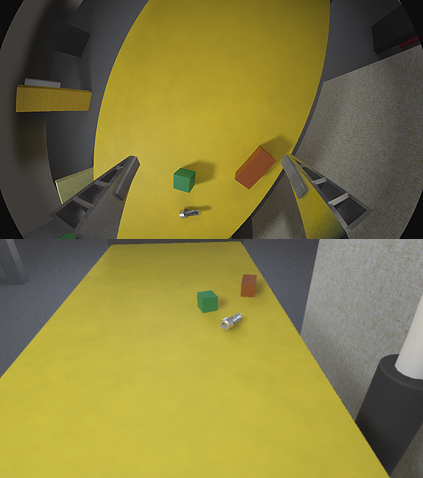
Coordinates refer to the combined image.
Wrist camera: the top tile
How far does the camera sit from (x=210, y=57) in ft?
0.863

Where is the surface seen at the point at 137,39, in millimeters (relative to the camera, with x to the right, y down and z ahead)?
(-205, -221, 301)

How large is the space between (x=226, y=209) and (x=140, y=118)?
0.295 m

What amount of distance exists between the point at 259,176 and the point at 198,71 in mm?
234

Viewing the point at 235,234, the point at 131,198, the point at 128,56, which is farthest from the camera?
the point at 235,234

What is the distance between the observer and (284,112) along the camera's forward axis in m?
0.239

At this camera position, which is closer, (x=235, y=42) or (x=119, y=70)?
(x=235, y=42)

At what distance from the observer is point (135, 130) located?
31.0 cm

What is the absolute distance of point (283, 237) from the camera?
416 millimetres

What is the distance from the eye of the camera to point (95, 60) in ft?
3.778

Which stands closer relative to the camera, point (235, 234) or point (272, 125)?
point (272, 125)

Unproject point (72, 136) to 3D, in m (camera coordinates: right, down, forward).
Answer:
(-2.155, 0.258, 1.353)

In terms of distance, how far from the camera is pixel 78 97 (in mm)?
997

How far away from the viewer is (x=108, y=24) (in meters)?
1.104

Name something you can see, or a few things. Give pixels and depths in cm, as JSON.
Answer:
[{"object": "bolt", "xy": [189, 212], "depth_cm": 27.1}, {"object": "block", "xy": [254, 168], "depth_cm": 22.5}]

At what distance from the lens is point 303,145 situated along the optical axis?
73.3 cm

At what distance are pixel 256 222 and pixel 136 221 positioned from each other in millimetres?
808

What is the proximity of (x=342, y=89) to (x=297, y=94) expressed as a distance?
58.6cm
